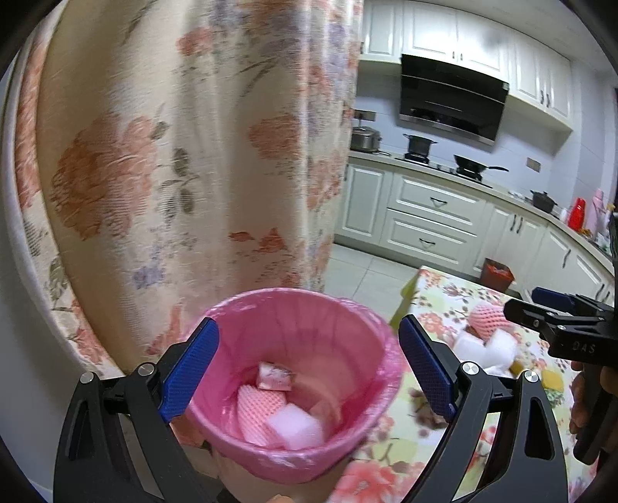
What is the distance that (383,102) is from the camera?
5.971 ft

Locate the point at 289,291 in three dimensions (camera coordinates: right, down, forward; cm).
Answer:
(-2.8, 5.7, 33.4)

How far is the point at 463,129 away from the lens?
1.525m

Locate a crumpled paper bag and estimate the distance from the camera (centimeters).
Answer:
[274,376], 34.8 centimeters

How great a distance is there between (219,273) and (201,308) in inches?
2.22

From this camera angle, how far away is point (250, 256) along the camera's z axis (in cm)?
35.5

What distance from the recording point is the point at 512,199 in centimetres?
118.8

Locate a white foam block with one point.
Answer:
(295, 426)

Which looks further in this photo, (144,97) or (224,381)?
(224,381)

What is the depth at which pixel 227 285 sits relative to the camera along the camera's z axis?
0.338 metres

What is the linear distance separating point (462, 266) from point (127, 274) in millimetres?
1941

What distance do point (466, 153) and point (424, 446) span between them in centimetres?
222.4

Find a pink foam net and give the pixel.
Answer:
[256, 410]

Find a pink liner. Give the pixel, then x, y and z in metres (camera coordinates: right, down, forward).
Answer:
(293, 297), at (-0.022, 0.066, 0.337)

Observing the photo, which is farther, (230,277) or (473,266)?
(473,266)

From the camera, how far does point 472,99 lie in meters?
1.268

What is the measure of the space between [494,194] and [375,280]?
1.075 m

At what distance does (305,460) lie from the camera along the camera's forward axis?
0.132 metres

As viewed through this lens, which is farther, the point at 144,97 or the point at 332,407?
the point at 332,407

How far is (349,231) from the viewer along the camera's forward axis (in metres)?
1.917

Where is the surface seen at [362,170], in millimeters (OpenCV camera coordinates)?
(393, -597, 1672)

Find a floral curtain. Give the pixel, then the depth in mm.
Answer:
(174, 174), 204 mm
